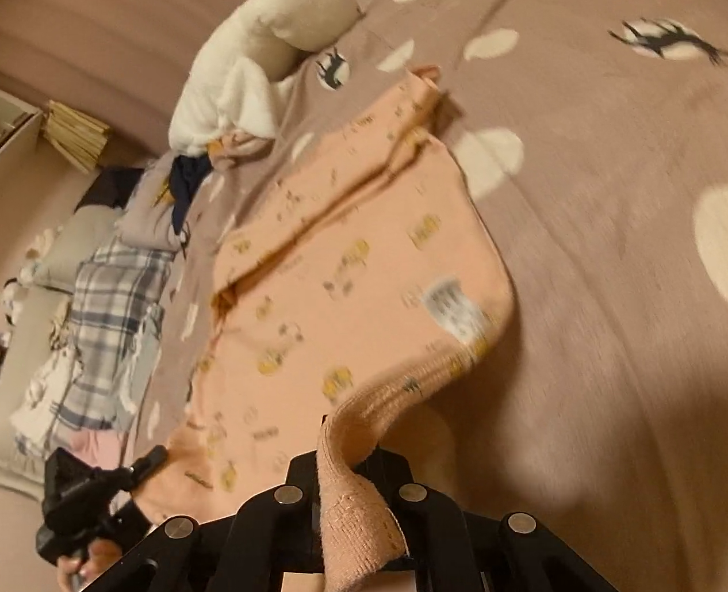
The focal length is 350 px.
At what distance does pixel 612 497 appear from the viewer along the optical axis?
0.083 meters

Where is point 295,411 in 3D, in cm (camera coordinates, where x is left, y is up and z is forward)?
(4.4, -7.4, 21.6)

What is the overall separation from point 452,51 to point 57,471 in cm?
58.4

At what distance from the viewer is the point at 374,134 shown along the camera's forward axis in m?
0.331

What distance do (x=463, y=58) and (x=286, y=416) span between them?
14.06 inches

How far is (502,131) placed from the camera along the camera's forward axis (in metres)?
0.206

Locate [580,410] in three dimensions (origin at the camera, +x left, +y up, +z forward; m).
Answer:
(-0.081, -0.039, 0.108)

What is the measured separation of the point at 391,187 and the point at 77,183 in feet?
5.807

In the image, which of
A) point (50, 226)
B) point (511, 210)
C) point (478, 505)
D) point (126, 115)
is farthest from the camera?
point (126, 115)

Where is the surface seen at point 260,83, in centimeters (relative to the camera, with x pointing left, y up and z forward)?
(17.3, 38.1, 52.7)

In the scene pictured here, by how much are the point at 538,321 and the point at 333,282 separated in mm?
159

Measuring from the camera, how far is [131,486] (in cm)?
23.0

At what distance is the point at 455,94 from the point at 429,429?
10.57 inches

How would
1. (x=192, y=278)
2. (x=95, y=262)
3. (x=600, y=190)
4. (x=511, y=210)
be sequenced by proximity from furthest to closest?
(x=95, y=262) > (x=192, y=278) > (x=511, y=210) > (x=600, y=190)

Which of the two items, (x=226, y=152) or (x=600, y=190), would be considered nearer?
(x=600, y=190)

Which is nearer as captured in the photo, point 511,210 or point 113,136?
point 511,210

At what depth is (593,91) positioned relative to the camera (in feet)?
0.527

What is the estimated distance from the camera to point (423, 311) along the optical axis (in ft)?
0.597

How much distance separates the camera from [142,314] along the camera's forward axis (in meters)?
0.819

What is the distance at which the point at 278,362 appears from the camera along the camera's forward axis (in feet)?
0.851

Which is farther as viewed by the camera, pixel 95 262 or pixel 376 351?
pixel 95 262

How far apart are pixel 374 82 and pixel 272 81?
266 mm

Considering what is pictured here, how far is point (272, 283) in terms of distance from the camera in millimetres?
340
